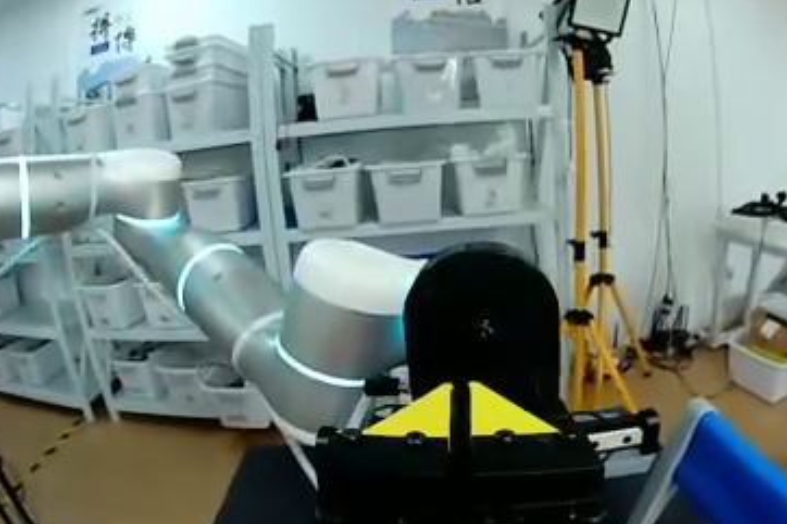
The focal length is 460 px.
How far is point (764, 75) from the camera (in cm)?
248.3
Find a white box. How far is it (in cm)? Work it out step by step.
Location: (407, 188)
Edge pixels: (375, 192), (440, 192)
Apparent size = 440 - 375 = 65 px
Real size ≈ 24.4 cm
Distance = focal length × real size / apparent size = 460 × 24.4 / 65 = 172.7 cm
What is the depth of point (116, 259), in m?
2.05
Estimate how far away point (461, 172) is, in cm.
173.3
